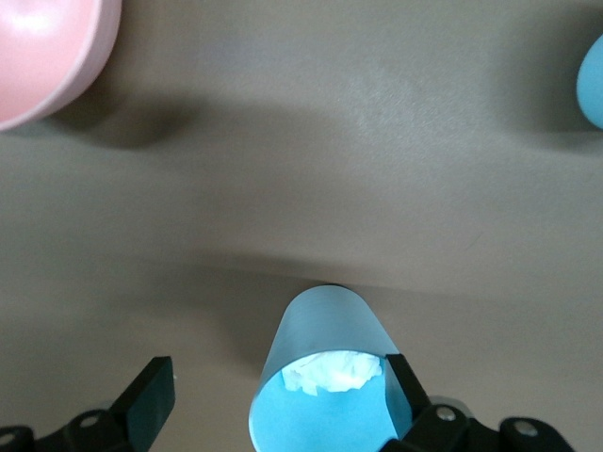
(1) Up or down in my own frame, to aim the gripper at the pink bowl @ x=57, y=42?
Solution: Move the gripper up.
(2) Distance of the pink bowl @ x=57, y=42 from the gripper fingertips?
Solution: That's about 183 millimeters.
